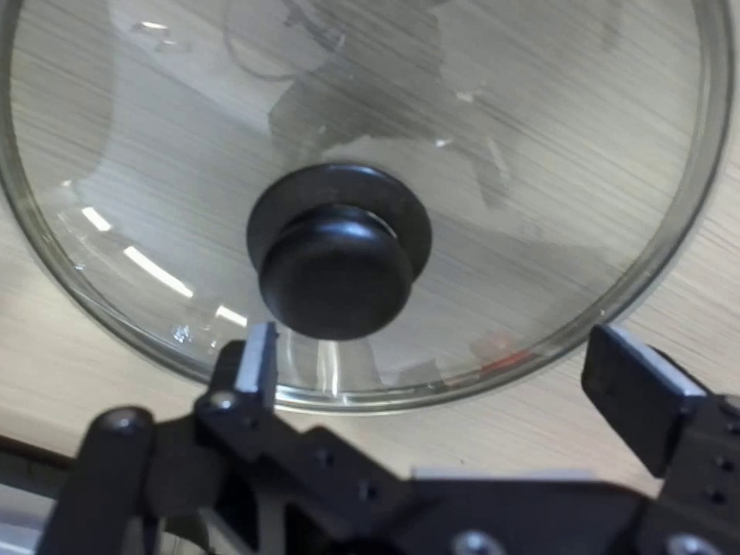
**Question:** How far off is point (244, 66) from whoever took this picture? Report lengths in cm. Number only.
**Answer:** 18.0

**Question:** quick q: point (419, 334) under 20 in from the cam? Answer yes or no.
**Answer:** yes

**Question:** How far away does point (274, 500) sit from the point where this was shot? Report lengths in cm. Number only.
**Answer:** 9.3

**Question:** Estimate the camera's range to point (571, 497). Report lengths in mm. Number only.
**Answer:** 95

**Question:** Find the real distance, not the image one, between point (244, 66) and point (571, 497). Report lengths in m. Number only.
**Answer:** 0.153

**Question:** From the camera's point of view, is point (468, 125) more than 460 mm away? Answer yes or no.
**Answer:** no

